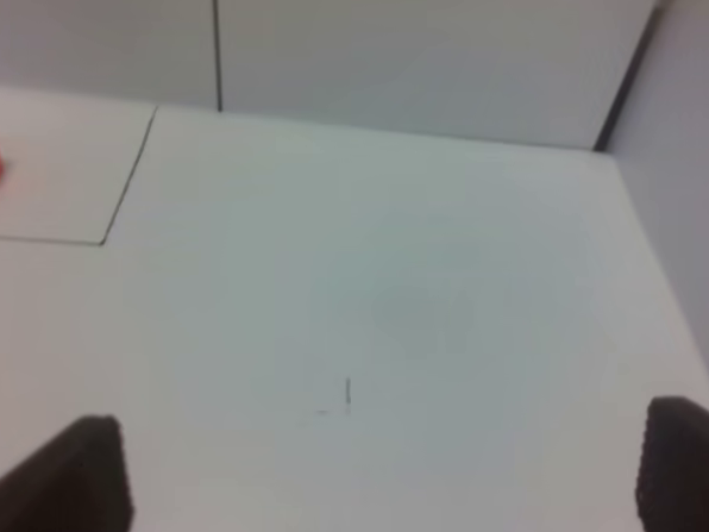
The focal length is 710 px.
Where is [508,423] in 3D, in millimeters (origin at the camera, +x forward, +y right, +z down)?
(506, 108, 110)

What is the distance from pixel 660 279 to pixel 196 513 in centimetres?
44.2

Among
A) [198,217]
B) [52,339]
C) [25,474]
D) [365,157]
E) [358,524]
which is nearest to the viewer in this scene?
[25,474]

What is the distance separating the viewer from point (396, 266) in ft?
2.034

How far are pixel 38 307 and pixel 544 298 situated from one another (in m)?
0.404

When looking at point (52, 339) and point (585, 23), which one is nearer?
point (52, 339)

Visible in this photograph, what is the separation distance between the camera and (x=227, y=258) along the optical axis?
1.991 ft

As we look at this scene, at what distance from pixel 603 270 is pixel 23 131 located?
1.884 ft

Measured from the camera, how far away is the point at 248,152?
2.397 ft

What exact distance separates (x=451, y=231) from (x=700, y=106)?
235 mm

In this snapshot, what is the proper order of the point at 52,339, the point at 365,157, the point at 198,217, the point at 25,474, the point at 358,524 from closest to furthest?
the point at 25,474
the point at 358,524
the point at 52,339
the point at 198,217
the point at 365,157

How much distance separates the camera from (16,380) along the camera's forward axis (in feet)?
1.618

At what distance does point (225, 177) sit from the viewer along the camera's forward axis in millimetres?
693

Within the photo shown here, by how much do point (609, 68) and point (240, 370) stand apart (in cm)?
49.2

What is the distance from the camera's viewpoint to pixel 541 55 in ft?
2.388

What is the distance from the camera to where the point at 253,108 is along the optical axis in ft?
2.536

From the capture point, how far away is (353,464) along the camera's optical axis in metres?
0.468

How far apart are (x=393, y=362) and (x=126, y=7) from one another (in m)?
0.440

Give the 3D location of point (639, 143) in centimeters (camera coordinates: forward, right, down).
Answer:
(72.8, 28.6, -12.3)

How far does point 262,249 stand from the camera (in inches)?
24.43

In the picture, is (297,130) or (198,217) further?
(297,130)

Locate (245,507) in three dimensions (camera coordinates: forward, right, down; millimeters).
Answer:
(438, -66, 147)

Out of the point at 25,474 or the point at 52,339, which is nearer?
the point at 25,474
